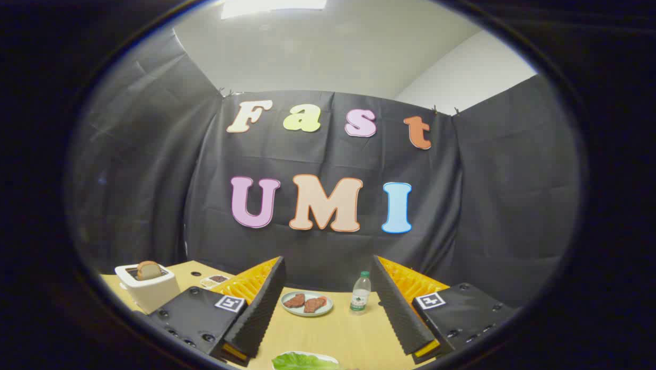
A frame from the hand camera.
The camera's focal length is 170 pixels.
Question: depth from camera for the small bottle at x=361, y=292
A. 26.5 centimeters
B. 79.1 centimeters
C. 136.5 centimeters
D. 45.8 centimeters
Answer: D. 45.8 centimeters

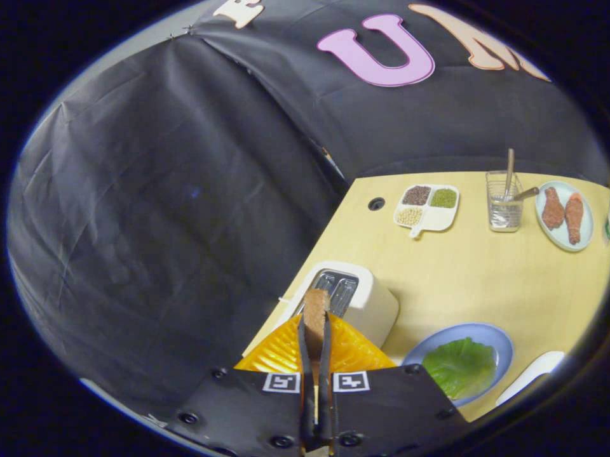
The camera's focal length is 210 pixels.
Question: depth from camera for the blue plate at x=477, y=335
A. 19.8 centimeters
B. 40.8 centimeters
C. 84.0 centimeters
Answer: A. 19.8 centimeters

